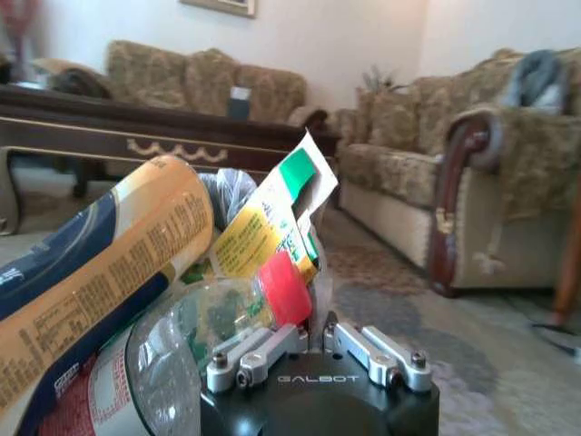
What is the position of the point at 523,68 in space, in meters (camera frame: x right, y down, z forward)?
(1.122, -0.565, 1.434)

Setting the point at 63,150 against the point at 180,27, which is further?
the point at 180,27

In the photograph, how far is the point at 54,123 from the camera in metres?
1.360

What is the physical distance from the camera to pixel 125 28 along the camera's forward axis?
3.072 meters

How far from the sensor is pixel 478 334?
1.145 metres

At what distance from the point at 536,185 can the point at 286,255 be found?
1.427 m

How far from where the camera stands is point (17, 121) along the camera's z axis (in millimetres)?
1327

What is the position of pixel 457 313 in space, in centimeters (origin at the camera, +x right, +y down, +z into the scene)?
(71.6, 29.6, 128.0)

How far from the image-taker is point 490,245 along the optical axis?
48.85 inches

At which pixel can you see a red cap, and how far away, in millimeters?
(283, 289), 158 millimeters

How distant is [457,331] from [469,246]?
0.332 m

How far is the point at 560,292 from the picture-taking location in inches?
49.10

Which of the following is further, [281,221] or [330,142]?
[330,142]

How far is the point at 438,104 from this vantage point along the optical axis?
2368 millimetres

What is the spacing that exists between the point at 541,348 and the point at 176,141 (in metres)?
1.712

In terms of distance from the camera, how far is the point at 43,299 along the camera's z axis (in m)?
0.150

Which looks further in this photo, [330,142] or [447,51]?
[447,51]

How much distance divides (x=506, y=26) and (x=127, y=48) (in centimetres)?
358.7
